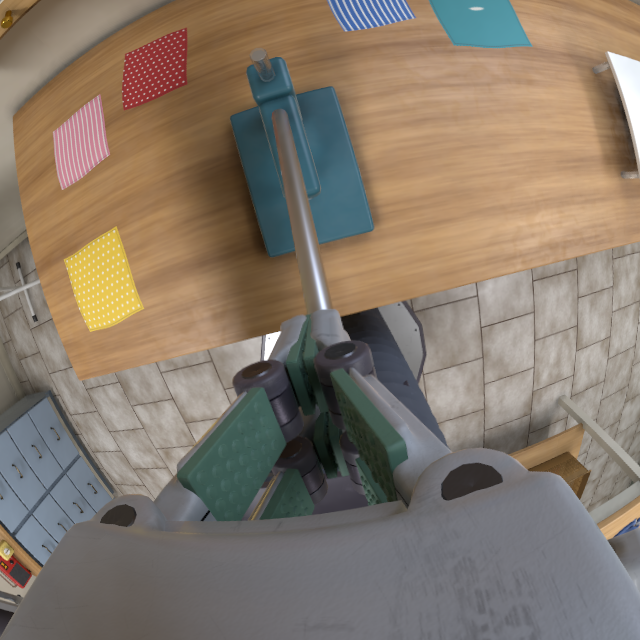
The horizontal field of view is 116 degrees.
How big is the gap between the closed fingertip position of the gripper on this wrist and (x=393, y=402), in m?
0.063

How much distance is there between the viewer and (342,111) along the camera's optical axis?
1.317 ft

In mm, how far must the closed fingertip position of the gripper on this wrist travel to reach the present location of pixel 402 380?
401

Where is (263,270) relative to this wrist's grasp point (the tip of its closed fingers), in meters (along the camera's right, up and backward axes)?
(-0.089, 0.102, -0.354)

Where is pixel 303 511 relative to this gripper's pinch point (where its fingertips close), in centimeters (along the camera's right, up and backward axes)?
(-0.7, -3.5, 4.0)

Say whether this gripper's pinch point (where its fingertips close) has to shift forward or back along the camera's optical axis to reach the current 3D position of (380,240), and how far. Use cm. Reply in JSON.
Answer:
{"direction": "forward", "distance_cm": 33.5}

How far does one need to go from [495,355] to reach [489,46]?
51.77 inches

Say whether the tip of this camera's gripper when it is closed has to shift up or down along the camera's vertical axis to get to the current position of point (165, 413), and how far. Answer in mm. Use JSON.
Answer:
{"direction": "down", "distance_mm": 474}

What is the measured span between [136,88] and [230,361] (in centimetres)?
117.6

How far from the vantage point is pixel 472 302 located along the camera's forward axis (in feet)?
4.193

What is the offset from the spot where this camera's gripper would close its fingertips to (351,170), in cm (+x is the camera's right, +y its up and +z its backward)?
(4.2, 23.4, -28.1)

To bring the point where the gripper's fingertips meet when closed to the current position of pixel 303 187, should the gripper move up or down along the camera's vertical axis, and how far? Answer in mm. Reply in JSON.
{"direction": "up", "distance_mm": 123}

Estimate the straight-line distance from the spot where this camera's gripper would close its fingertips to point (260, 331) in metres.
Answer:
0.397

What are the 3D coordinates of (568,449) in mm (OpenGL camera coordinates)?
(1335, -696, -1235)

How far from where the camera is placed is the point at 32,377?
1.503 metres

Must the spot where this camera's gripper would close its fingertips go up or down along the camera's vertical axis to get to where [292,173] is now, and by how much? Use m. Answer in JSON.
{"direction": "up", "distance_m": 0.136}

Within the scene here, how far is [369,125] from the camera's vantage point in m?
0.407

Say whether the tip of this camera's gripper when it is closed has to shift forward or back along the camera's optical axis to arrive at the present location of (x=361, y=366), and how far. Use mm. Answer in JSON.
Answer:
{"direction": "back", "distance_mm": 47}

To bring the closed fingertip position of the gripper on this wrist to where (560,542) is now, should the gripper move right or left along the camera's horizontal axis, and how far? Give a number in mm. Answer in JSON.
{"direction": "right", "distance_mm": 22}

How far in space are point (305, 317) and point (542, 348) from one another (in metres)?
1.666
